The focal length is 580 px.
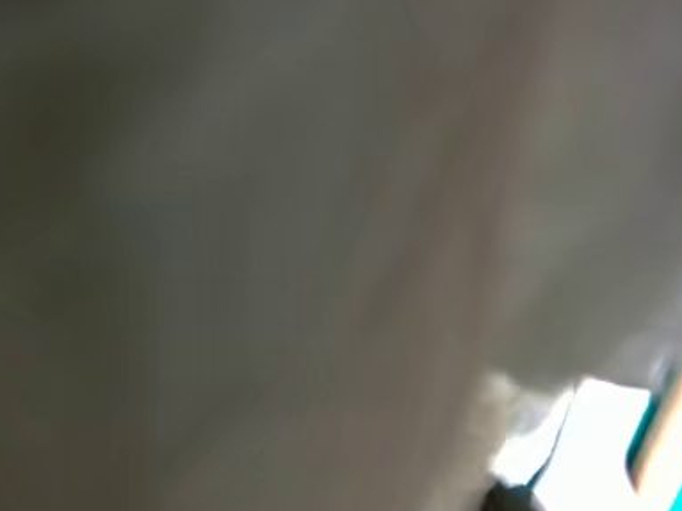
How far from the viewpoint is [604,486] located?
0.118 m

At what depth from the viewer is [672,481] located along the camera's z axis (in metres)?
0.118

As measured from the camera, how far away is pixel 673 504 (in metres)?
0.118

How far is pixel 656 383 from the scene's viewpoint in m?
0.120

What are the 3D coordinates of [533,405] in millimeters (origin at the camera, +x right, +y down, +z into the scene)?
(37, 29, 116)

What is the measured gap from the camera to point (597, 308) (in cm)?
11.7

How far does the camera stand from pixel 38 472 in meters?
0.098

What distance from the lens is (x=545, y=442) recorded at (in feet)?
0.380

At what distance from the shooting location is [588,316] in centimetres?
11.7

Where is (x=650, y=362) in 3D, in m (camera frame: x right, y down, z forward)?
(0.060, 0.021, 0.120)

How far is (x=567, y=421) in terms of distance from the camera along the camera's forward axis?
11.7 cm
